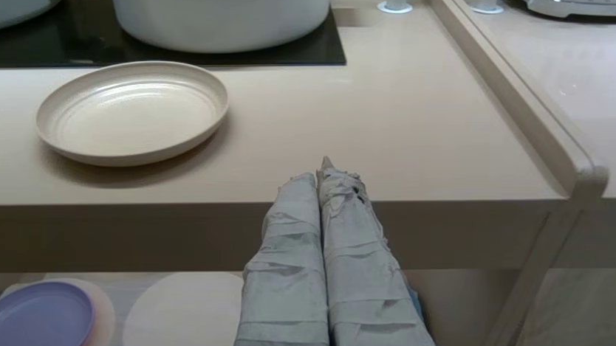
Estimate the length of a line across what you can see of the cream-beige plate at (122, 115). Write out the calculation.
Actual size ≈ 19.5 cm
Edge pixels: (37, 128), (228, 100)
Size in pixels = √((228 − 37)² + (128 − 100)²) = 193 px
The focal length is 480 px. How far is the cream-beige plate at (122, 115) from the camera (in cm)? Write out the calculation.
Distance from the camera = focal length × actual size ÷ size in pixels = 480 × 19.5 ÷ 193 = 48.5 cm
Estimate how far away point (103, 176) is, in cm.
43.7
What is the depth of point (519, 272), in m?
0.495
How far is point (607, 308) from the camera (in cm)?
68.3
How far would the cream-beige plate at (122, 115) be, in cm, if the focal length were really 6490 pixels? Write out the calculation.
Distance from the camera = focal length × actual size ÷ size in pixels = 6490 × 19.5 ÷ 193 = 655.7 cm
